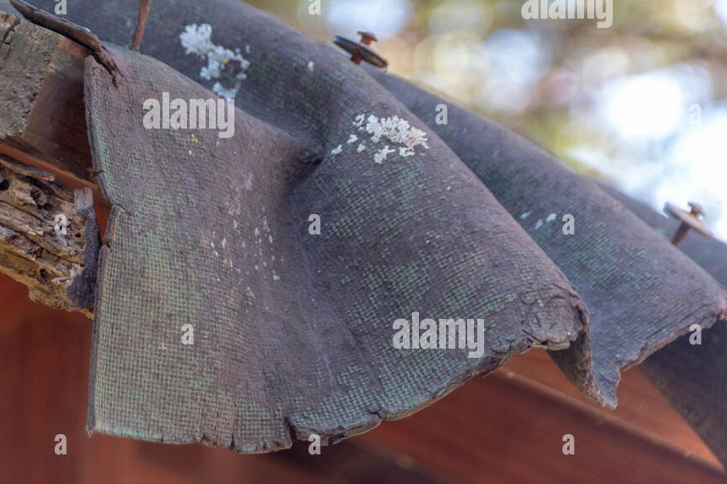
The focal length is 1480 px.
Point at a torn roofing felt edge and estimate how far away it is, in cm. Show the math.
Location: (288, 282)
Edges: (103, 251), (583, 309)
Size in pixels = √((583 - 103)² + (309 - 251)²) = 483 px
True size ≈ 17.1 cm
Depth = focal length × true size / size in pixels = 1480 × 17.1 / 483 = 52.4 cm
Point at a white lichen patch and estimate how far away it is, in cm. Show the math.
Location: (383, 137)
Edges: (332, 149), (426, 138)
Size in pixels = √((426 - 332)² + (149 - 138)²) = 95 px
True size ≈ 3.7 cm
Depth = focal length × true size / size in pixels = 1480 × 3.7 / 95 = 57.6 cm
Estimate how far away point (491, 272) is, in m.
0.531
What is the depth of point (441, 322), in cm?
52.6
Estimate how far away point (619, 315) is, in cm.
59.8
